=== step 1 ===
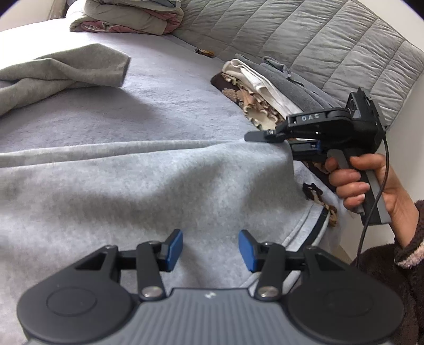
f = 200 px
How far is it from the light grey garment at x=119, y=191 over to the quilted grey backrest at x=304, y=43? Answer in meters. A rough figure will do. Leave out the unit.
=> 0.77
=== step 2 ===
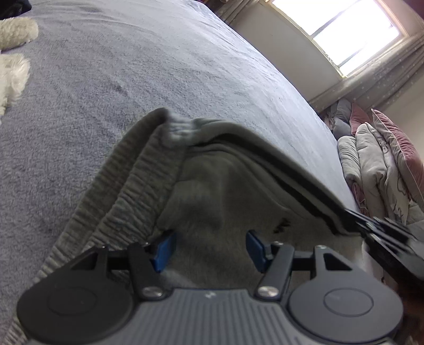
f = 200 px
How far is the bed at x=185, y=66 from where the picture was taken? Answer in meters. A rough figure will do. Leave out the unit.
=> 0.32
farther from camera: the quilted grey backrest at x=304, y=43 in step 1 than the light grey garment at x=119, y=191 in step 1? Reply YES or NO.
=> YES
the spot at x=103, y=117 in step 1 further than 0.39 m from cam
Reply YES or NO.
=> NO
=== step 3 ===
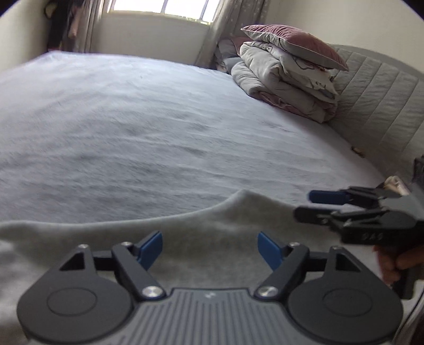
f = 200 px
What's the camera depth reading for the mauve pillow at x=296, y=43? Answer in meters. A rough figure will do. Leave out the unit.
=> 0.64
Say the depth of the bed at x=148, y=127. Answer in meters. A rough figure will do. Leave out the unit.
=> 0.36
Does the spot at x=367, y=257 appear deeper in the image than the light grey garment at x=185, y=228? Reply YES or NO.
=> YES
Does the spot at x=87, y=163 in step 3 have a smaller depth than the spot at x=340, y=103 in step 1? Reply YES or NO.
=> YES
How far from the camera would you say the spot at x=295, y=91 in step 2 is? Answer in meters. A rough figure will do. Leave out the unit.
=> 1.11
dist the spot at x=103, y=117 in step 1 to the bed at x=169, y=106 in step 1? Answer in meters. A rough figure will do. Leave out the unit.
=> 0.12
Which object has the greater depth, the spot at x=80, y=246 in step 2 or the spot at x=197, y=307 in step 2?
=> spot at x=80, y=246 in step 2
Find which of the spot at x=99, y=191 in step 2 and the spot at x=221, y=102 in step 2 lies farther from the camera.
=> spot at x=221, y=102 in step 2
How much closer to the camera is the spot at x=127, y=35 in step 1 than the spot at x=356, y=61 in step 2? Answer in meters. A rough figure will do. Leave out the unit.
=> 0.98
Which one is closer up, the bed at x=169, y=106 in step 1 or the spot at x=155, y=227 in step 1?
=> spot at x=155, y=227 in step 1
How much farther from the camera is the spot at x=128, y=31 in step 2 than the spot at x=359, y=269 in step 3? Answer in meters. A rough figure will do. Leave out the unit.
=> 0.21
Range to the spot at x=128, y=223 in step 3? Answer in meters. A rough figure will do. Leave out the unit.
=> 0.16
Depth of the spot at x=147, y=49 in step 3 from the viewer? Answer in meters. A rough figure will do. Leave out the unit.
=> 1.87
